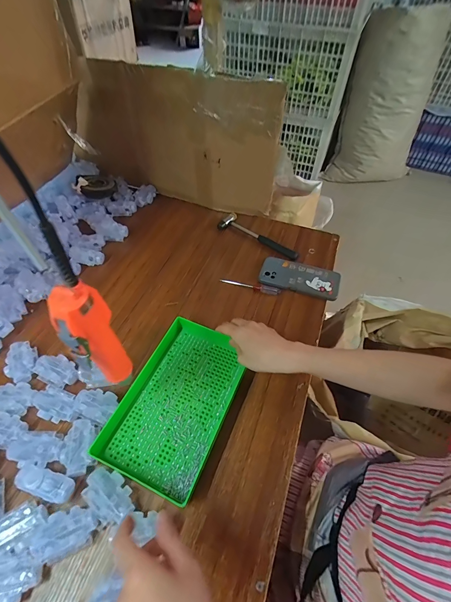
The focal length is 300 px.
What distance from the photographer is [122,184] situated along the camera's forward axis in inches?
31.44

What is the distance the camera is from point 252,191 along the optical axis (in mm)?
708

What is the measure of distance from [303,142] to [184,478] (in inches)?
75.55

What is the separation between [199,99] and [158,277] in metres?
0.363

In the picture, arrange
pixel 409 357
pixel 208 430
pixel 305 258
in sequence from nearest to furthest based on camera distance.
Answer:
1. pixel 409 357
2. pixel 208 430
3. pixel 305 258

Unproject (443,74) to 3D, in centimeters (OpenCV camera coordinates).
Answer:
(112.7, -116.7, 153.1)

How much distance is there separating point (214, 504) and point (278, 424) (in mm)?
140

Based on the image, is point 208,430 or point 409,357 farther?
point 208,430

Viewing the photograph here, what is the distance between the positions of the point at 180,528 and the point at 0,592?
0.195 m

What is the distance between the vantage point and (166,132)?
0.665 metres

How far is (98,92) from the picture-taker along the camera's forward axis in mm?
649

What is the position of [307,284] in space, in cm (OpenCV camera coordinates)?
(16.7, -3.4, 60.6)

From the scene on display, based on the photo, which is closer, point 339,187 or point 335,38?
point 335,38

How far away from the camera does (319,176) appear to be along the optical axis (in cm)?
199.8

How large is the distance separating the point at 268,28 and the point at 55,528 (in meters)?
1.944

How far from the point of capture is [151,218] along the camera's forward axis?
76.5cm

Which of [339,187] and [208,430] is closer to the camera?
[208,430]

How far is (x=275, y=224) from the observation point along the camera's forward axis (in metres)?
0.741

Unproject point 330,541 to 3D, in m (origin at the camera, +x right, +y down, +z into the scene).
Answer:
(0.141, 0.324, 0.400)

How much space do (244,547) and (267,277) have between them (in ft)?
1.446

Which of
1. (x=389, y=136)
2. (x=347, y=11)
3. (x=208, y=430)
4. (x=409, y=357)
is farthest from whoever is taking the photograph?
(x=389, y=136)

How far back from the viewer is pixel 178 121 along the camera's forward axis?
2.075 ft

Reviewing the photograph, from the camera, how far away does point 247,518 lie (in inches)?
15.01
